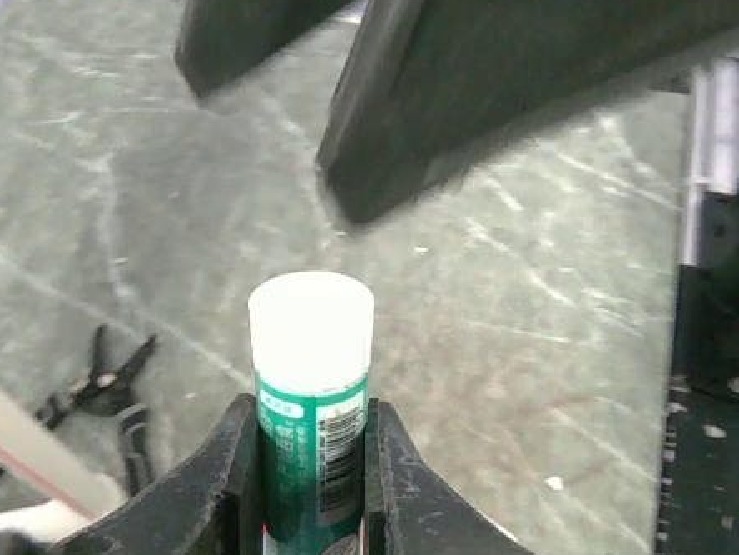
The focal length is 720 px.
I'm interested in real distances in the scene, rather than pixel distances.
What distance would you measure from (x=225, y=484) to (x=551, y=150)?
635 millimetres

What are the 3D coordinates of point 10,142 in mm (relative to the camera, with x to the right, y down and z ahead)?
(-329, -123, 658)

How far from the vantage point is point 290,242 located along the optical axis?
2.011 ft

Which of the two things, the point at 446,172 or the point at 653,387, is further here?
the point at 653,387

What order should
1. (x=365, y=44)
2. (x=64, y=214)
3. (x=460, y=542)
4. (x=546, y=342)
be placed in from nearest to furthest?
(x=460, y=542)
(x=365, y=44)
(x=546, y=342)
(x=64, y=214)

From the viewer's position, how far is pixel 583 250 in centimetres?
62.3

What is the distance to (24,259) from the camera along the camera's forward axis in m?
0.592

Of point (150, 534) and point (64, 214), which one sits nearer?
point (150, 534)

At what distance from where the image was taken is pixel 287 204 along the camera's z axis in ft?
2.082

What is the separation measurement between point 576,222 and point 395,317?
0.622ft

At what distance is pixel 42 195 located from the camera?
627 mm

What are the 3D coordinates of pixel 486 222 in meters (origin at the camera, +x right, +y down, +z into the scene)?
(0.102, -0.047, 0.634)

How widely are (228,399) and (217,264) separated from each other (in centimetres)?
12.2

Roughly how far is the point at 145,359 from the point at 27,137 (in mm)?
267

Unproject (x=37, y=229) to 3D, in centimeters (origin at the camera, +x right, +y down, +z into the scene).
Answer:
(-28.3, -4.1, 60.8)

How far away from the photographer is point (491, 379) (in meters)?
0.553

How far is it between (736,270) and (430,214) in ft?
0.811

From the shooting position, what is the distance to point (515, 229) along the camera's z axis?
0.631 meters

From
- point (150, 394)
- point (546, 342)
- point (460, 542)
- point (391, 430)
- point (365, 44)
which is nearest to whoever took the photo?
point (460, 542)

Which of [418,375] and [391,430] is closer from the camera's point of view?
[391,430]

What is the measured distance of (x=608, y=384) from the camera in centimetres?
55.5

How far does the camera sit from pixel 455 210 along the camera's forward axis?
639 millimetres

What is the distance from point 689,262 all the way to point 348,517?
603mm
